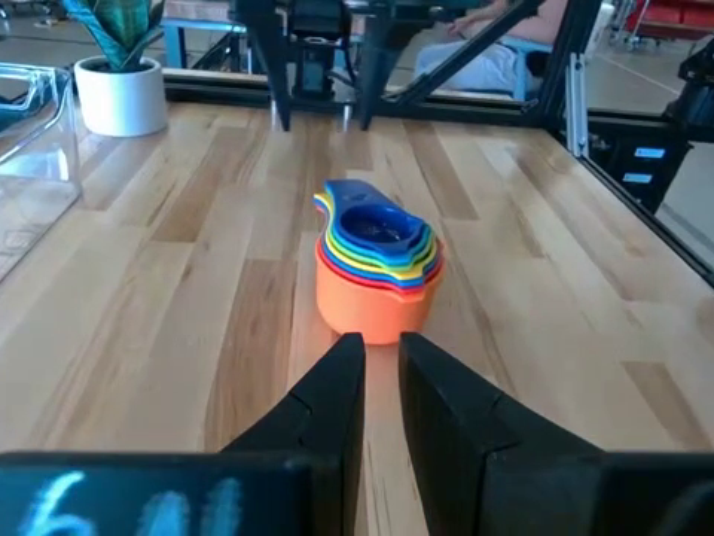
From the camera, pixel (695, 174) is more distant than pixel (143, 252) by 284.1 centimetres.
A straight line from pixel (342, 231) to pixel (152, 478) would be 27.0 centimetres long.
The z-distance from the camera to pixel (394, 478) is 24.7 centimetres.
Comparing how far pixel (152, 478) and pixel (409, 130) are from the camera, the farther is pixel (409, 130).
Relative to the camera, pixel (342, 231) sits at a depth of 30.1 centimetres.
